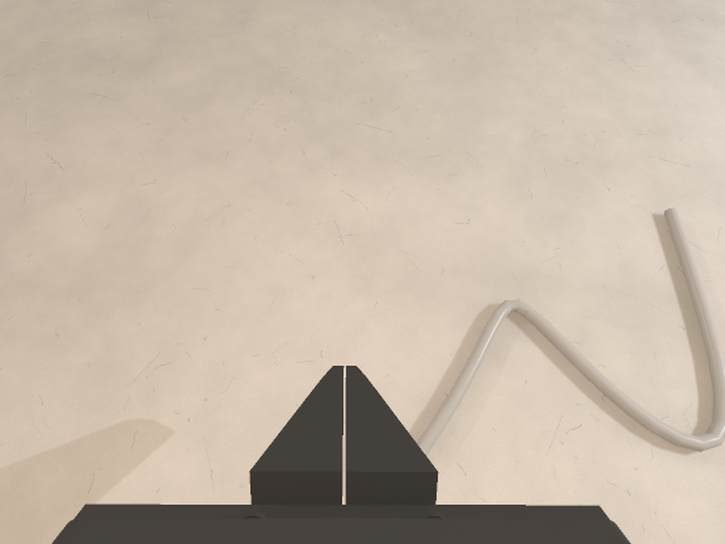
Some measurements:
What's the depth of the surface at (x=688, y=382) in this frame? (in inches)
8.5 in
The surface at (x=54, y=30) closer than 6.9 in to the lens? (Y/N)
N
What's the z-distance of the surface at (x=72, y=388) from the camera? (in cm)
20.1 cm
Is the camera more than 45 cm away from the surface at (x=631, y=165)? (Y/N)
N
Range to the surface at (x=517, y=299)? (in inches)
9.3 in
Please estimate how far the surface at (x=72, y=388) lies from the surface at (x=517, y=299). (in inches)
9.1 in
